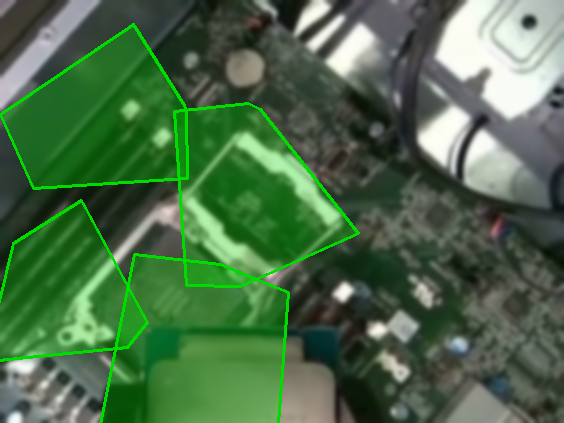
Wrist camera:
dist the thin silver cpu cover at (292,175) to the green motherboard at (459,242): 9.1 centimeters.
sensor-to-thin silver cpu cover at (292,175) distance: 34.3 centimeters.
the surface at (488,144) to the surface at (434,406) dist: 13.8 centimeters.
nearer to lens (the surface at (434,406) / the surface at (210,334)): The surface at (210,334).
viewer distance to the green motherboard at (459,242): 35.5 centimeters.
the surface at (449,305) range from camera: 35.5 centimeters.
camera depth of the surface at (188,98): 33.6 centimeters.
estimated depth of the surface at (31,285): 32.7 centimeters.
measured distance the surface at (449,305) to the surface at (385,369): 4.6 centimeters.
